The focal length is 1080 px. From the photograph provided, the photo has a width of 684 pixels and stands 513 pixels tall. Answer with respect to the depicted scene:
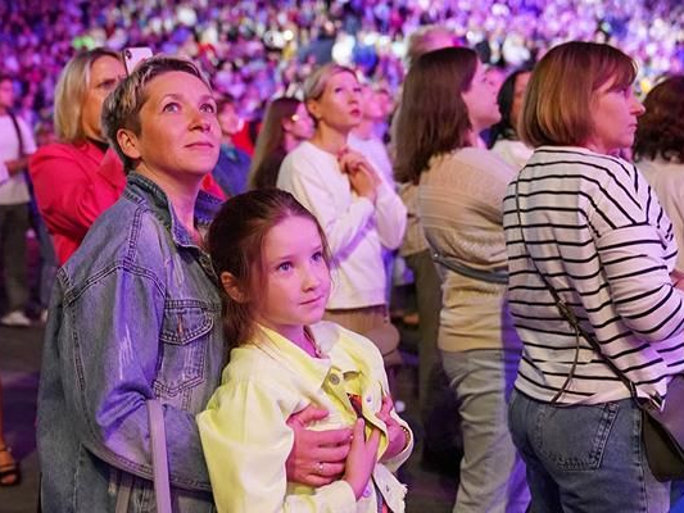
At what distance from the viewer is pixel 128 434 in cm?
160

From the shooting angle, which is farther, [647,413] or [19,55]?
[19,55]

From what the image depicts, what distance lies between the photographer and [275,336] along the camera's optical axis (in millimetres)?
1773

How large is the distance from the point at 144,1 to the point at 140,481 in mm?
17496

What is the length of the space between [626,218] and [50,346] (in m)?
1.13

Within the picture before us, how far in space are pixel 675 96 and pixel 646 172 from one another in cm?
23

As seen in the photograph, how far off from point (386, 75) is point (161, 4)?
4446mm

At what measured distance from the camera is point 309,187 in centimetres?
353

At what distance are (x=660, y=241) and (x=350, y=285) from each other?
5.02ft

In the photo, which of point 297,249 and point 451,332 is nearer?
point 297,249

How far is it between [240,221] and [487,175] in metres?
1.49

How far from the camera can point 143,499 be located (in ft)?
5.54

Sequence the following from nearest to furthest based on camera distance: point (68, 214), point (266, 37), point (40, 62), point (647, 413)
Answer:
1. point (647, 413)
2. point (68, 214)
3. point (40, 62)
4. point (266, 37)

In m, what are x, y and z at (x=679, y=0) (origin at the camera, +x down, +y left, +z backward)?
(-5.77, -7.61, -24.45)

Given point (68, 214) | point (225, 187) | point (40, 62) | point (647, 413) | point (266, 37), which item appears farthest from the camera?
point (266, 37)

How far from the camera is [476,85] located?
3.33m

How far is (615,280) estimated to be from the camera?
2.15m

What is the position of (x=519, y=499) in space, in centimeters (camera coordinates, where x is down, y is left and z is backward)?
(72, -53, -322)

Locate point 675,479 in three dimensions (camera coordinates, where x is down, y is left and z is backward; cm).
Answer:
(46, -69, -224)

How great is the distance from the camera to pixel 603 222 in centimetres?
215

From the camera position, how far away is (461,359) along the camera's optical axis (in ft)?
10.5

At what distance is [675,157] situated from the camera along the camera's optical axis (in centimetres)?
307

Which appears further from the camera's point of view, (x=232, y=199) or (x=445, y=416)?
(x=445, y=416)
